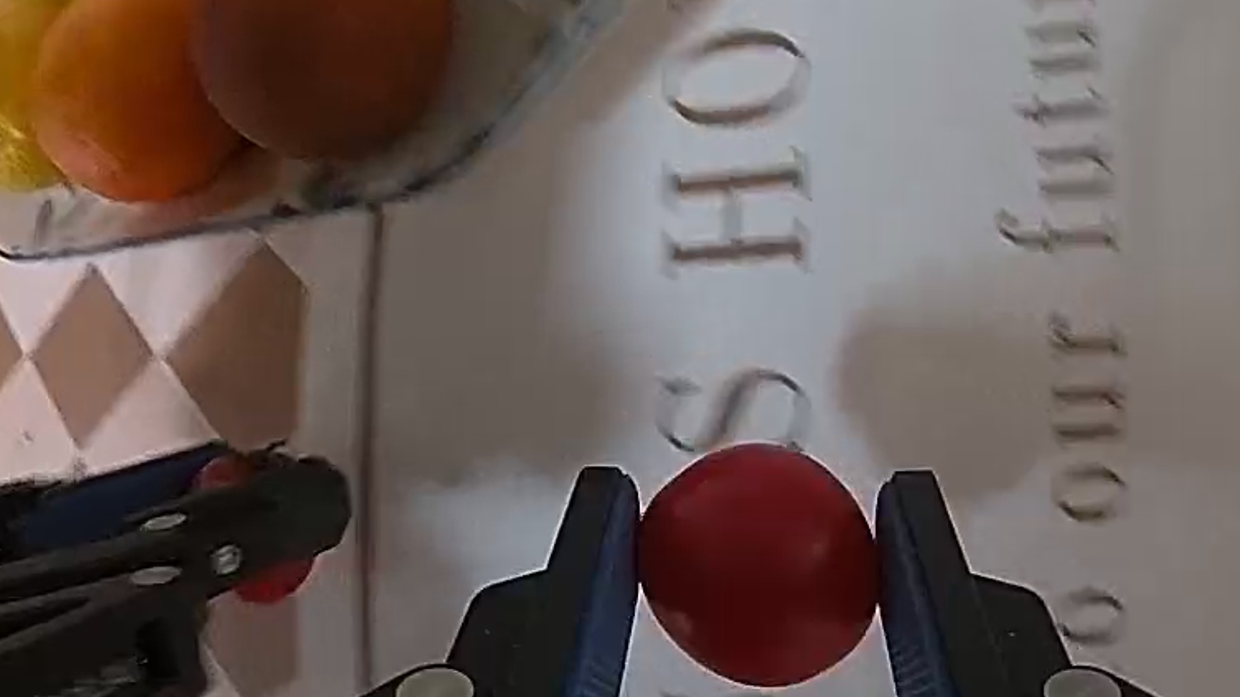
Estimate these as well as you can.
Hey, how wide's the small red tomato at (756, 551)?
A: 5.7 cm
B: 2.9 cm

B

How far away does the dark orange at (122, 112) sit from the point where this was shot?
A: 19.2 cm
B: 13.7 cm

A

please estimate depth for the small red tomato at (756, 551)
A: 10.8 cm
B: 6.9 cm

A

